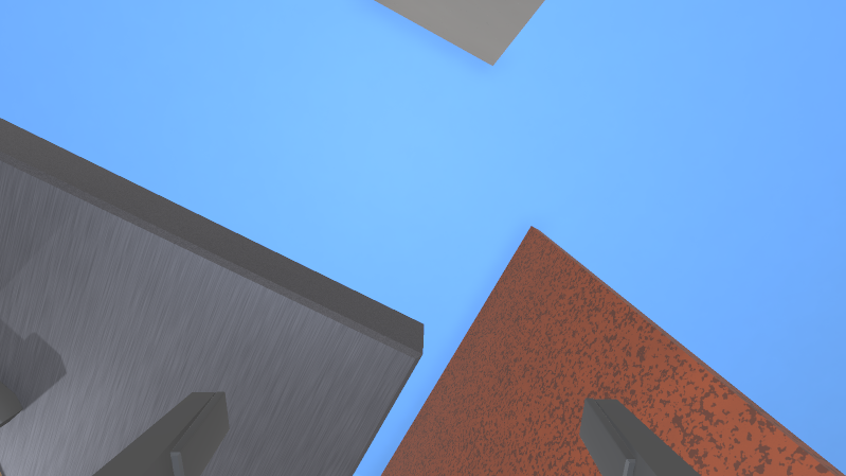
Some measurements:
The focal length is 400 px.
Input: Is it the surface at x=131, y=272 or the surface at x=38, y=429 that's closer to the gripper fingers? Reply in plain English.
Output: Go with the surface at x=131, y=272.
Input: left shift needed to align gripper with the surface at x=20, y=234? (Y/N)
Output: Y
Input: Along the approach direction, how far is the surface at x=20, y=234 past the fingertips? In cm, please. Round it. Reply in plain English.
Output: Something like 4cm.
